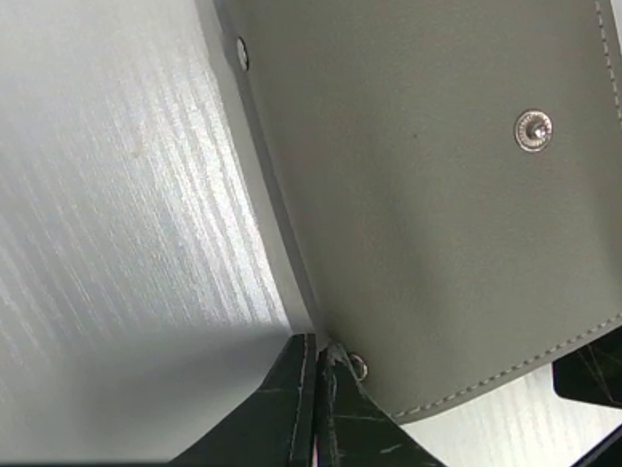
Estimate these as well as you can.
What's the z-distance of the point at <276, 103> from the camera, in m? Answer in JSON.
=> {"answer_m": 0.133}
What's the depth to the point at <456, 231>, in m? Answer in JSON.
=> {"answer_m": 0.137}
Depth of the point at <42, 328> from the viewer, in m? Answer in JSON.
=> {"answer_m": 0.122}
Depth estimate for the point at <329, 265>, please. [m] Answer in JSON.
=> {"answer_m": 0.140}
Checking: how far is the point at <528, 174> from my camera right now, in m? Answer in JSON.
=> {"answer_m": 0.138}
From this vantage point, how far off is the point at <528, 47>, in m? Answer in JSON.
=> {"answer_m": 0.134}
